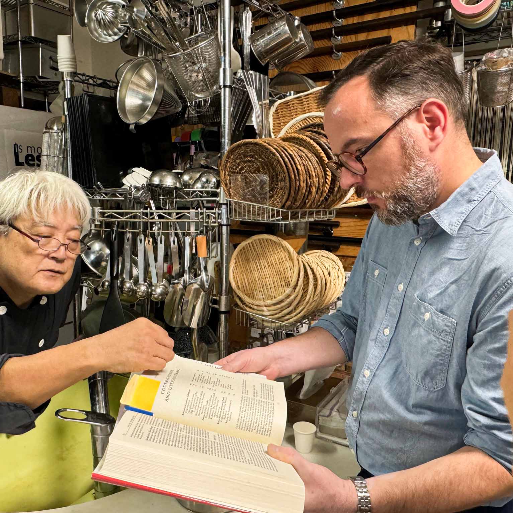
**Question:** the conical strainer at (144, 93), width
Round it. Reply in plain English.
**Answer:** About 17 centimeters.

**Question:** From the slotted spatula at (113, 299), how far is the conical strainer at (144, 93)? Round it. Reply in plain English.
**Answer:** It's about 58 centimeters.

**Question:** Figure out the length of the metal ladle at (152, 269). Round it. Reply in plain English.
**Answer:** About 17 centimeters.

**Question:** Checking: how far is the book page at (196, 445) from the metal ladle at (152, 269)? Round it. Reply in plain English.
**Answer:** About 70 centimeters.

